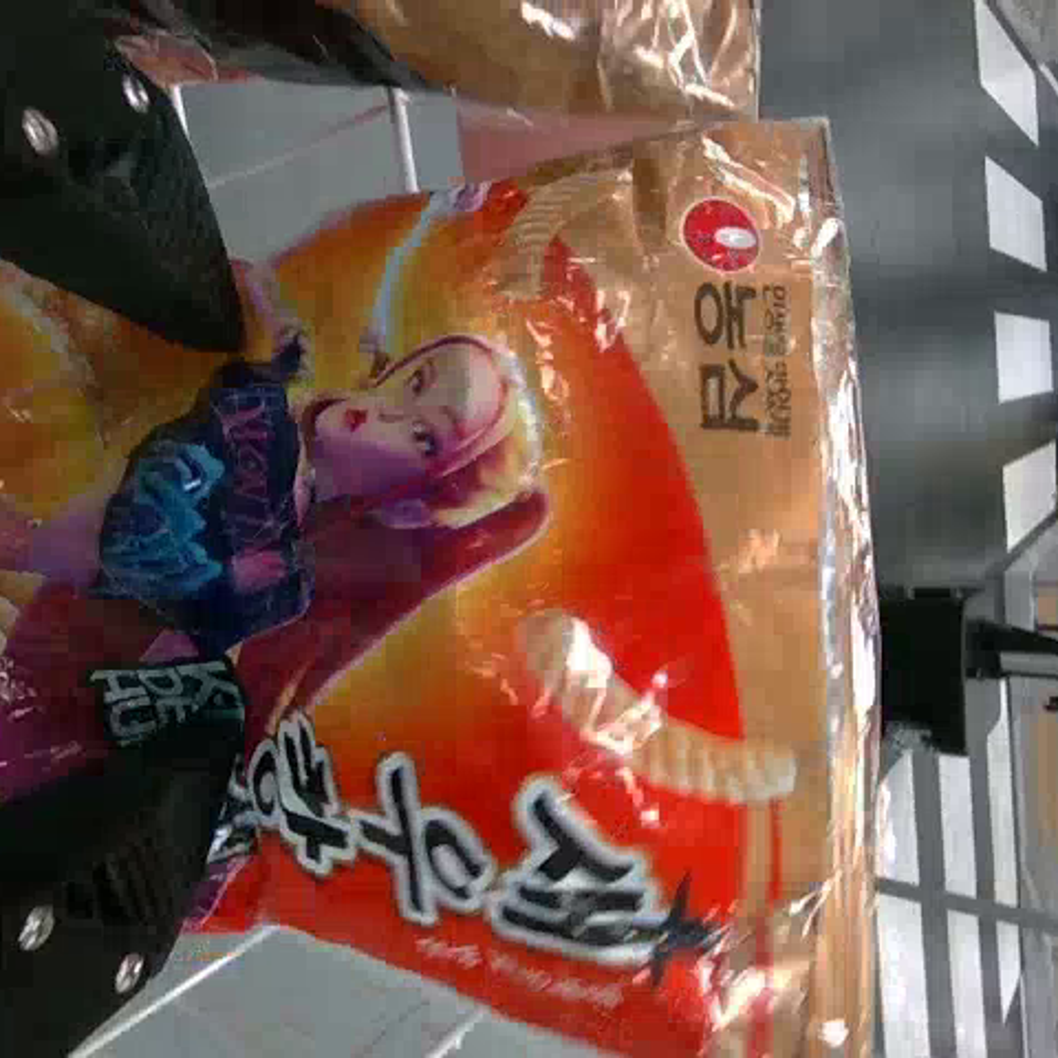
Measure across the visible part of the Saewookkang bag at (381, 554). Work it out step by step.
Actual size ≈ 12.7 cm
Edge pixels: (368, 205), (398, 967)
Apparent size = √((398 − 368)² + (967 − 205)²) = 763 px
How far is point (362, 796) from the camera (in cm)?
13.5
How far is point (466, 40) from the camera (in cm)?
12.9
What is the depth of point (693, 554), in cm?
13.2
